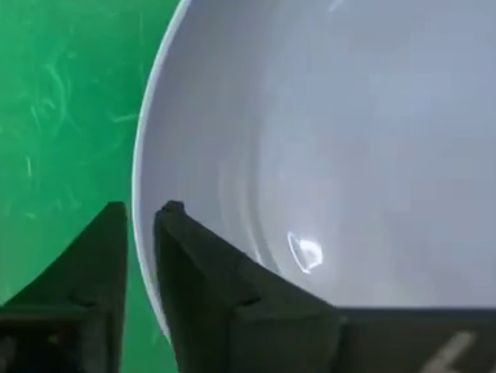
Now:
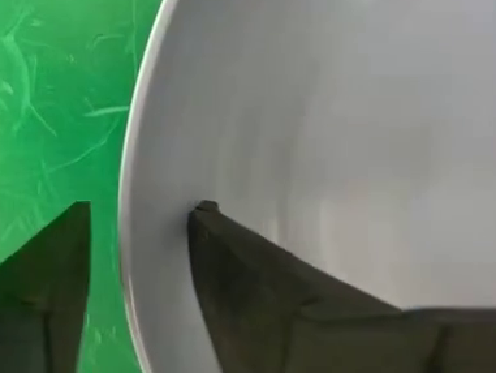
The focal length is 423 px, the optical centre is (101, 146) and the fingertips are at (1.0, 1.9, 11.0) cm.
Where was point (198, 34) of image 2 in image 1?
[187, 68]
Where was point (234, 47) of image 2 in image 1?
[214, 75]
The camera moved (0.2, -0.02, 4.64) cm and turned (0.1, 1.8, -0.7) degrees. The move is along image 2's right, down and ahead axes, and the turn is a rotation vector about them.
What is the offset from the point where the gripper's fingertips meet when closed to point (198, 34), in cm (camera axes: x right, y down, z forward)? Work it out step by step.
In image 1: (187, 68)
Lens distortion: small
With the camera's turn undone = (187, 68) rotated by (-0.1, -1.8, 0.7) degrees = (174, 70)
Disparity in y = 70 - 34 = 36 px
Pixels from centre = 70 - 146 = -76 px
Depth = (focal length * move down - pixels from centre * move ahead) / disparity = (423 * (-0.02) - (-76) * 4.64) / 36 = (-8.46 - (-352.64)) / 36 = 344.18 / 36 = 9.6 cm
Right of the camera = (x - centre x) * depth / focal length = (198 - 101) * 9.6 / 423 = 2.2 cm
Down from the camera = (y - centre y) * depth / focal length = (34 - 146) * 9.6 / 423 = -2.5 cm
From the fingertips = (right, down, depth) - fingertips = (2.2, -2.5, 9.6) - (1.0, 1.9, 11.0) = (1.2, -4.4, -1.4) cm
Is that point where the fingertips would close? no
